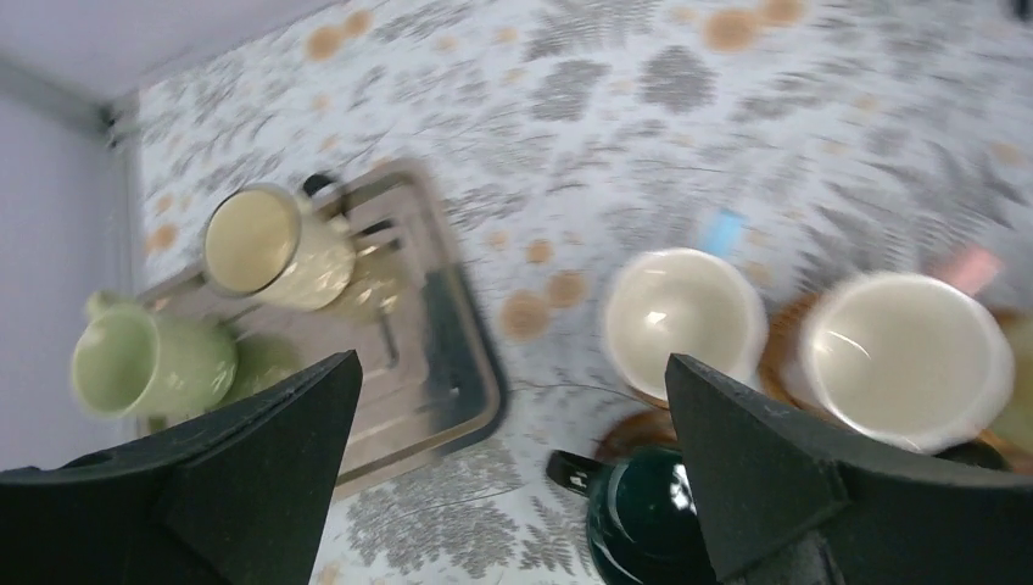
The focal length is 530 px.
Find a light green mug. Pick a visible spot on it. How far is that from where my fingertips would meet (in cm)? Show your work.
Where the fingertips would meet: at (511, 364), depth ≈ 14.9 cm
Light green mug: at (152, 360), depth ≈ 39.6 cm
Forward = object depth - fingertip depth = 39.6 - 14.9 = 24.7 cm
Right of the fingertips ≈ -27.8 cm
Down from the fingertips ≈ 2.9 cm
Straight-line distance = √(forward² + right² + down²) = √(24.7² + (-27.8)² + 2.9²) = 37.3 cm
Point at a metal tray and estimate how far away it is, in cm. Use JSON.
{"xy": [431, 395], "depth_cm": 43.0}
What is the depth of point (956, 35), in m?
0.38
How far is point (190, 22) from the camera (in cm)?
53.5
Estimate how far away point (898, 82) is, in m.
0.39
